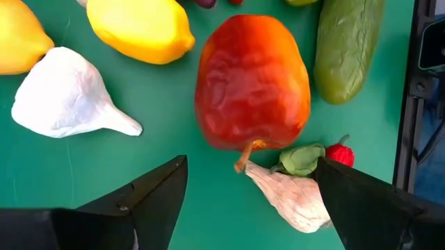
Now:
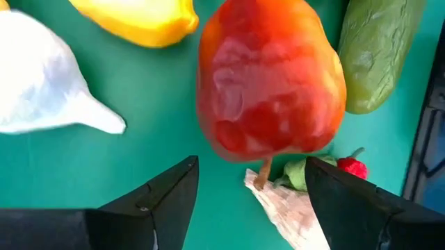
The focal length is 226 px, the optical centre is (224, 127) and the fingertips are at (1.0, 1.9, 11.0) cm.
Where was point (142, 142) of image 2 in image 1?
[156, 141]
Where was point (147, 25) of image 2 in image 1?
[155, 47]
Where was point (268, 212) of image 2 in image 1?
[267, 195]
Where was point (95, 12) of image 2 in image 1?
[116, 41]
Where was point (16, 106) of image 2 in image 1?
[63, 114]
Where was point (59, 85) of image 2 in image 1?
[91, 97]
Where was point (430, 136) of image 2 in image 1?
[416, 122]
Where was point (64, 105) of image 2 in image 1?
[94, 113]
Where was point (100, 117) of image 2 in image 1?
[121, 122]
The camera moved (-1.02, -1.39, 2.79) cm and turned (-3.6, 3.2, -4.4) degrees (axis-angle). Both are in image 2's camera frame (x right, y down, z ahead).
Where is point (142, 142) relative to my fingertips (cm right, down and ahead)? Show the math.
Match in image 1: (156, 141)
Lens distortion: small
Corrected for the turn = (156, 141) rotated by (3.6, -3.2, 4.4) degrees = (142, 121)
Parallax in y = 121 - 142 = -21 px
Pixels from centre = 121 - 127 = -6 px
Depth = (focal length * move down - pixels from centre * move ahead) / parallax = (226 * (-1.39) - (-6) * 2.79) / (-21) = (-314.14 - (-16.74)) / (-21) = -297.4 / (-21) = 14.2 cm
Right of the camera = (x - centre x) * depth / focal length = (142 - 224) * 14.2 / 226 = -5.2 cm
Down from the camera = (y - centre y) * depth / focal length = (142 - 127) * 14.2 / 226 = 0.9 cm
From the fingertips = (right, down, depth) - fingertips = (-5.2, 0.9, 14.2) - (1.0, 1.9, 11.0) = (-6.2, -1.0, 3.2) cm
If I closed now, would that point be between the fingertips? no
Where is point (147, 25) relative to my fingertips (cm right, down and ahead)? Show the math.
Match in image 1: (155, 47)
Lens distortion: small
Corrected for the turn = (155, 47) rotated by (3.6, -3.2, 4.4) degrees = (146, 23)
Parallax in y = 23 - 25 = -2 px, too small to triangulate
Estimated depth ≈ 10.5 cm
Right of the camera = (x - centre x) * depth / focal length = (147 - 224) * 10.5 / 226 = -3.6 cm
Down from the camera = (y - centre y) * depth / focal length = (25 - 127) * 10.5 / 226 = -4.7 cm
From the fingertips = (right, down, depth) - fingertips = (-3.6, -4.7, 10.5) - (1.0, 1.9, 11.0) = (-4.6, -6.6, -0.5) cm
If I closed now, would that point be between the fingertips? no
